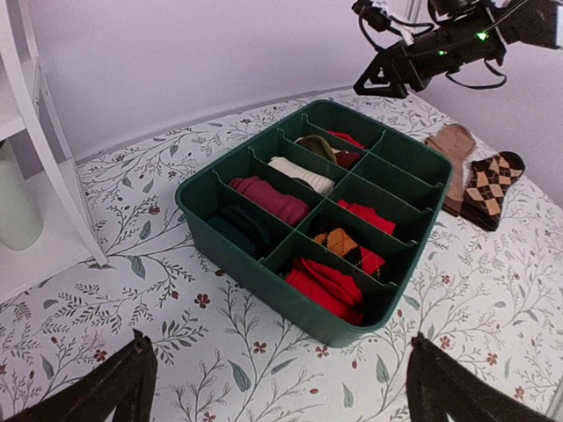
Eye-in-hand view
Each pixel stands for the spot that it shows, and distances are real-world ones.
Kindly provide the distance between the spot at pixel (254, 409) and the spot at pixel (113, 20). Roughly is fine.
about 532 millimeters
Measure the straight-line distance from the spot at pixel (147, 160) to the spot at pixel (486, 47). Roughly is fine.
about 505 millimeters
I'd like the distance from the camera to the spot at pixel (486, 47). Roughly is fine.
about 253 millimeters
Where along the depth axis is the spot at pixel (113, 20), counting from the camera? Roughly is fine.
about 347 millimeters
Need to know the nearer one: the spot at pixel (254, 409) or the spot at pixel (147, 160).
the spot at pixel (254, 409)
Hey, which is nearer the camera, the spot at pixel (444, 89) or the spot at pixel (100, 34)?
the spot at pixel (100, 34)
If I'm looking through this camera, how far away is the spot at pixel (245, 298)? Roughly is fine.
about 309 millimeters
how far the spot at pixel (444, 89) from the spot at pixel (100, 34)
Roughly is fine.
about 820 millimeters
